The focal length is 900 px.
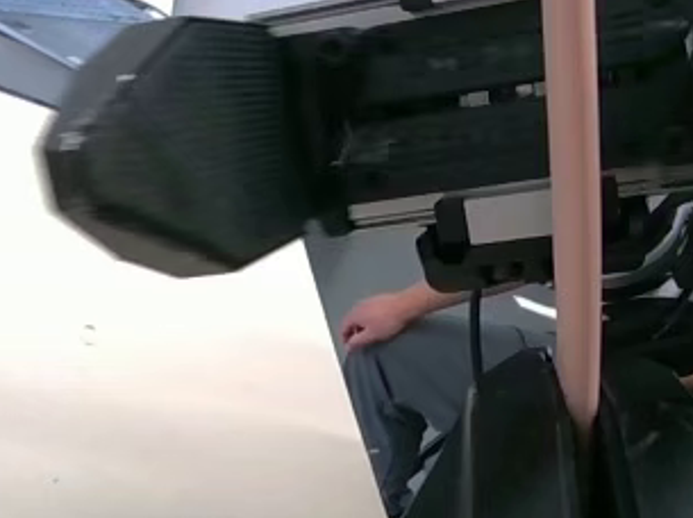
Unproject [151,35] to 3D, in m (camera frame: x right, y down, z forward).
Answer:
(-0.024, -0.028, 0.121)

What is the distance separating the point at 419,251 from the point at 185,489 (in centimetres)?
19.5

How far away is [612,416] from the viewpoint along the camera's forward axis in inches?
2.88

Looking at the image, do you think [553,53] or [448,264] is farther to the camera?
[448,264]

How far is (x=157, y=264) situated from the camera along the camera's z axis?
0.117 m

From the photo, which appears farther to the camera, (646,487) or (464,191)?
(464,191)

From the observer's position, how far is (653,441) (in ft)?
0.228

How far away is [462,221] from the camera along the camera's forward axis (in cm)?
14.0

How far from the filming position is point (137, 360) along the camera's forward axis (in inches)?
14.56

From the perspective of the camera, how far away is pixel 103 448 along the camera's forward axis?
0.318m

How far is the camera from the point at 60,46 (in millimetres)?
669

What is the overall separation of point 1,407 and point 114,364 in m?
0.052

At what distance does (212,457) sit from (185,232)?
0.767ft

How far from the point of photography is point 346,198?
0.477 ft

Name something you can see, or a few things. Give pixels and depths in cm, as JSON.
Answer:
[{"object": "pink strap", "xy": [562, 85], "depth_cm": 7.1}]

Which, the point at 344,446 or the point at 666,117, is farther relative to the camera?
the point at 344,446

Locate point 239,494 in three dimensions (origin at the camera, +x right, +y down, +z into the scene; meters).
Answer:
(-0.036, 0.082, 0.321)
